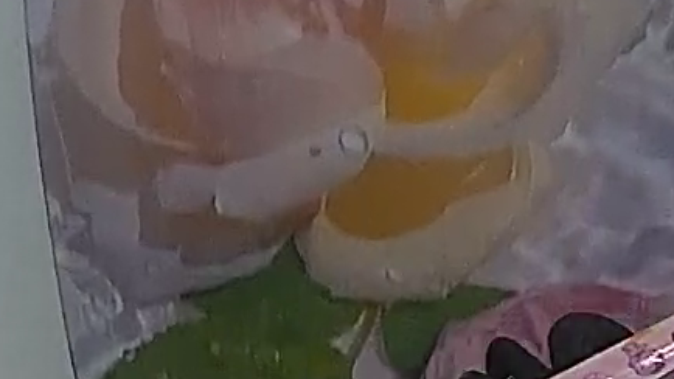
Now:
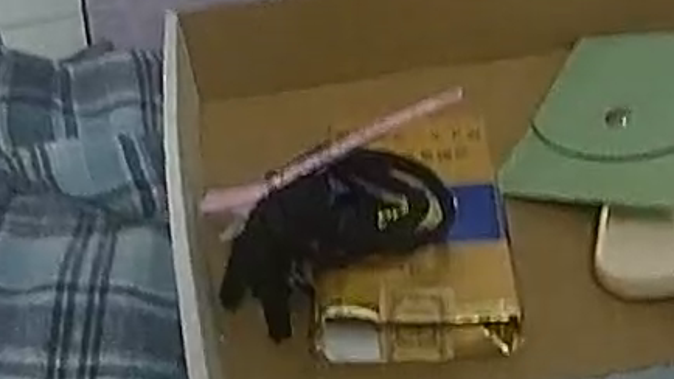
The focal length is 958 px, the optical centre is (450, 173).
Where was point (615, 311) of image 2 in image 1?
out of view
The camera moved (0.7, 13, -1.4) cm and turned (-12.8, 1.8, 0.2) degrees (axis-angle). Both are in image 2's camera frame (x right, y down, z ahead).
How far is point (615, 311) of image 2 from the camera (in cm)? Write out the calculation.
Same point in image 1: out of view, so can't triangulate
Depth ~ 27.0 cm
